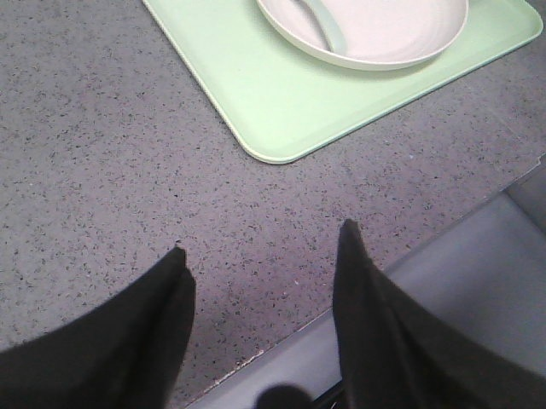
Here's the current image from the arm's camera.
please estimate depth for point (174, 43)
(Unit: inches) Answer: 15.1 inches.
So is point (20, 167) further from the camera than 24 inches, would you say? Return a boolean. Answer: False
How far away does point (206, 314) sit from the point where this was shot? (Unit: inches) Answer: 11.3 inches.
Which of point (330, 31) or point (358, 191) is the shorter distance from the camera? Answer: Point (358, 191).
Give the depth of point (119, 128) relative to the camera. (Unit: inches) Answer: 13.7 inches.
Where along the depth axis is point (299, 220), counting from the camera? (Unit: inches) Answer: 12.9 inches.
